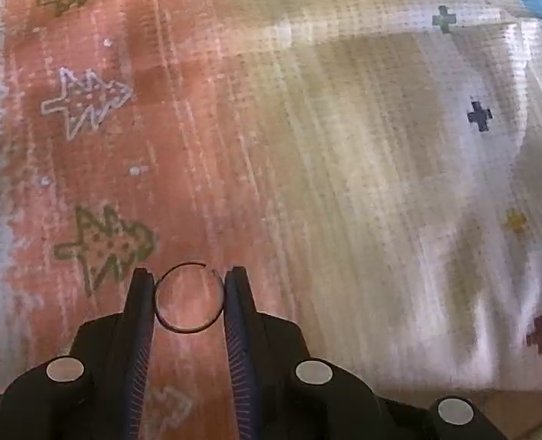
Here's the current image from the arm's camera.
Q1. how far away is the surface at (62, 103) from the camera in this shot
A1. 0.190 m.

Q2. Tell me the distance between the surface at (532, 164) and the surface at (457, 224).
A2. 0.063 m.

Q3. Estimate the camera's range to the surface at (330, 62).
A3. 0.216 m.

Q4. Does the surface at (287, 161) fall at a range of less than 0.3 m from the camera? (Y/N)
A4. Y.

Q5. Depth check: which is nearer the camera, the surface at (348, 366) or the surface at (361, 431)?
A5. The surface at (361, 431).

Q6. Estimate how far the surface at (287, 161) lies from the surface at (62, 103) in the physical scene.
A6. 0.104 m.

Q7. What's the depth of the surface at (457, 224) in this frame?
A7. 0.209 m.

